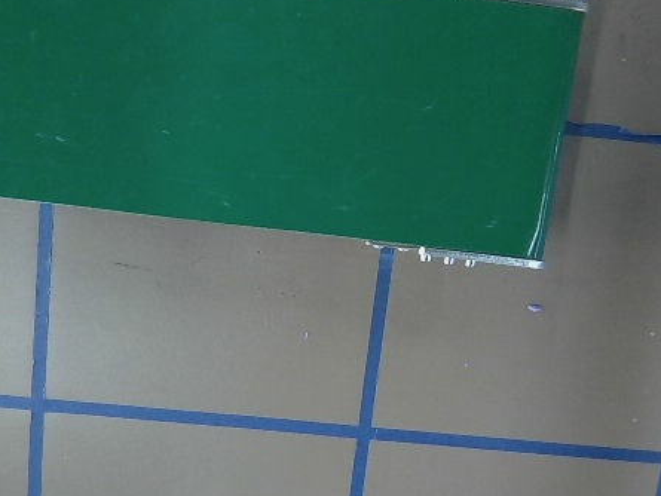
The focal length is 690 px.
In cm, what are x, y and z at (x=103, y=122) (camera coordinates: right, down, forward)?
(-13.6, -7.5, 41.3)

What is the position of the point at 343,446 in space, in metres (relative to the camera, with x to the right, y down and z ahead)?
(0.010, 0.151, 0.517)

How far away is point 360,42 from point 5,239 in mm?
284

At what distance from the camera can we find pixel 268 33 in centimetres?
41.2

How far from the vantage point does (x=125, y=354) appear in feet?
1.640

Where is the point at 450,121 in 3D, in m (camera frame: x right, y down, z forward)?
(0.073, -0.077, 0.423)

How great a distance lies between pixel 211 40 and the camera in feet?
1.349

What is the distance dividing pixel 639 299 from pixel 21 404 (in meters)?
0.466

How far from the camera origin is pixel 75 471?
0.509 m

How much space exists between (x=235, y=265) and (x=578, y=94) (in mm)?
271

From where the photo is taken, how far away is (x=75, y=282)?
1.614 ft

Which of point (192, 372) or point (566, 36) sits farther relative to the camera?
point (192, 372)

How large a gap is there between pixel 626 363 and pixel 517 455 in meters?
0.107

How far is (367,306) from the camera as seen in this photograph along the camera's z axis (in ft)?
1.656

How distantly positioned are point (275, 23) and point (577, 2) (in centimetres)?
18.0

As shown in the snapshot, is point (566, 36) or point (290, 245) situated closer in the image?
point (566, 36)

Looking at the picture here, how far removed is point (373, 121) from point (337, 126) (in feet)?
0.072

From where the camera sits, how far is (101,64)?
0.410m

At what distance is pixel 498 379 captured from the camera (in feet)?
1.694

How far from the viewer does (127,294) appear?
49.5cm
